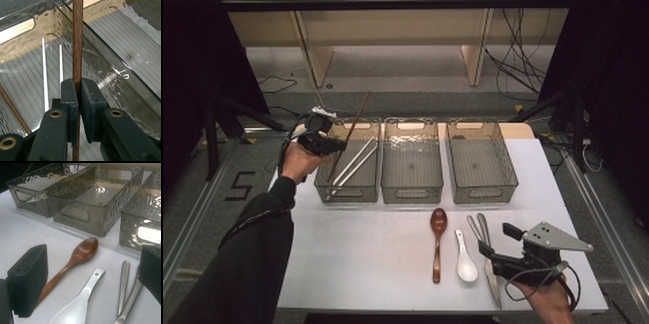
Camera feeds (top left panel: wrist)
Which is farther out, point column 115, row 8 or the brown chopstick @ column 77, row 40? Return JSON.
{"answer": "point column 115, row 8"}

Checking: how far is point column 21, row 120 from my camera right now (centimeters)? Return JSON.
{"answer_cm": 21.2}

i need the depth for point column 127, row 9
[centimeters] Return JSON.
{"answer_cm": 33.9}

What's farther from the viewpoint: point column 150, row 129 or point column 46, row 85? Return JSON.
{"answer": "point column 46, row 85"}

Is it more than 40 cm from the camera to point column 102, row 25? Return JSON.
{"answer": false}

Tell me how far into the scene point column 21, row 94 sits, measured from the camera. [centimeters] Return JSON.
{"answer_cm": 23.2}

